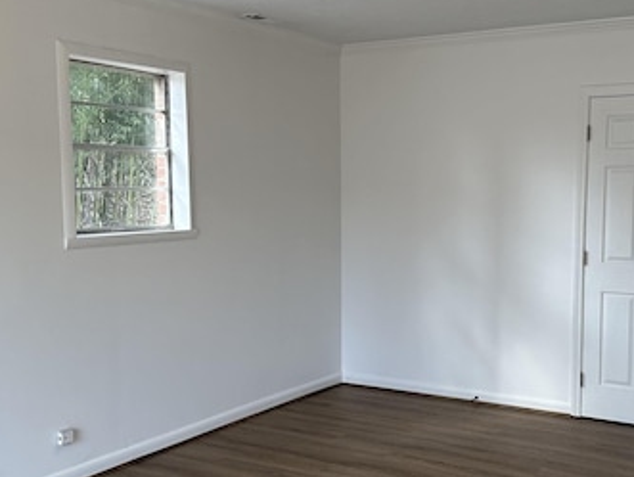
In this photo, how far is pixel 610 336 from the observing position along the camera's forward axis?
5094 millimetres

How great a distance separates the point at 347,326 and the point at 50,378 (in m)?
2.67

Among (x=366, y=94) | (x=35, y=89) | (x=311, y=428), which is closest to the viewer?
(x=35, y=89)

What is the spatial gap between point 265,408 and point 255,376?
0.25 meters

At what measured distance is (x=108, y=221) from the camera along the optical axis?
4488 mm

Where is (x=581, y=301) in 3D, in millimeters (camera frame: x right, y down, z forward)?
(1717, 410, 5181)

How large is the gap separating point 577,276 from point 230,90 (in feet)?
8.21

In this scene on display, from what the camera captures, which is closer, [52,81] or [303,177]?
[52,81]

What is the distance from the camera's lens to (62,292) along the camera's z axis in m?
4.11

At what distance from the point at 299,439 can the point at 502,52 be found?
9.33 ft

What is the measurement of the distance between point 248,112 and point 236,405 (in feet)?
6.17

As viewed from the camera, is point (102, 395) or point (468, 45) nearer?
point (102, 395)

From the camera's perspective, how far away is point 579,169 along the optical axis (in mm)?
5158

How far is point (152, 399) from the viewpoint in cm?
464

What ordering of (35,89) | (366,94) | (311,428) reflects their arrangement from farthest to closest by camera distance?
(366,94) > (311,428) > (35,89)

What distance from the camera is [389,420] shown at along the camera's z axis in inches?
208

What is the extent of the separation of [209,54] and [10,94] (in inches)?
55.6

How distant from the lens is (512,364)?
551 cm

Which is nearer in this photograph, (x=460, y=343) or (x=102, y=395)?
(x=102, y=395)

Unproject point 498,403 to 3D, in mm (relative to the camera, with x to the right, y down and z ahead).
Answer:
(1268, 1147, 5556)

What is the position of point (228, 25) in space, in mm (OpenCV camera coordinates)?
(-531, -1293, 5083)

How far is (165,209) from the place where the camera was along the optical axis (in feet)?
15.9

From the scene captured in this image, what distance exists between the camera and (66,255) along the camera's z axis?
4130mm
